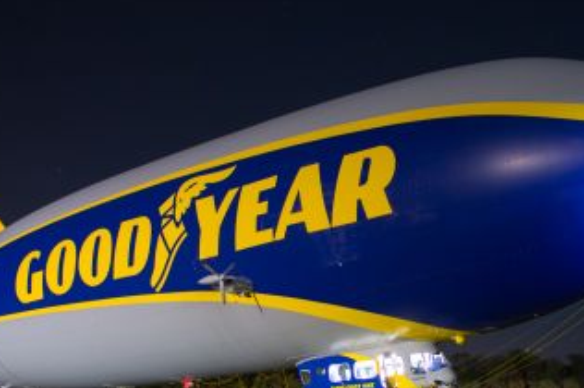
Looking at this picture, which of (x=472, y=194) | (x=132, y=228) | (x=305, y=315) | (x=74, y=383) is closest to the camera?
(x=472, y=194)

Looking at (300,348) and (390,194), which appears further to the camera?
(300,348)

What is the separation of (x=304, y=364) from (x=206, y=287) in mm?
4112

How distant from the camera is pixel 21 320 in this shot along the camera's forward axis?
1261 inches

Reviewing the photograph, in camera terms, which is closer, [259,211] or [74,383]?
[259,211]

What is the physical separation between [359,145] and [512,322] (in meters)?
6.18

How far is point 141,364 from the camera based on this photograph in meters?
27.4

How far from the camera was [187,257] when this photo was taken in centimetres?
2375

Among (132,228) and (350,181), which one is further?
(132,228)

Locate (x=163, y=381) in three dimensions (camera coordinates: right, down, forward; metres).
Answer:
(-4.48, 6.57, 29.09)

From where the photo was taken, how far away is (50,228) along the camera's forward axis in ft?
104

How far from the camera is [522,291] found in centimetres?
1940

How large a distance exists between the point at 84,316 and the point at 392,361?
10844mm

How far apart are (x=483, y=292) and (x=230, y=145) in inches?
350

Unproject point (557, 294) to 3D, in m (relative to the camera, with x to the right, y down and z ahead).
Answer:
(6.42, 2.43, 19.61)

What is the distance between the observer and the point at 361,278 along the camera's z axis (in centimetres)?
2020

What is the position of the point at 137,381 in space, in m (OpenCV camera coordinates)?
(-5.42, 6.61, 29.35)

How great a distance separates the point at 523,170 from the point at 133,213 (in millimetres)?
13507

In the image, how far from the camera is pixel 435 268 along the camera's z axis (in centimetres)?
1930

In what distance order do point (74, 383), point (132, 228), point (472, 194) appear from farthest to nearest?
1. point (74, 383)
2. point (132, 228)
3. point (472, 194)

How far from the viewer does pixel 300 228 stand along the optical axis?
68.1 feet

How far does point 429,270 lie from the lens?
63.5ft

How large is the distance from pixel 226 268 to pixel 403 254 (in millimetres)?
5551
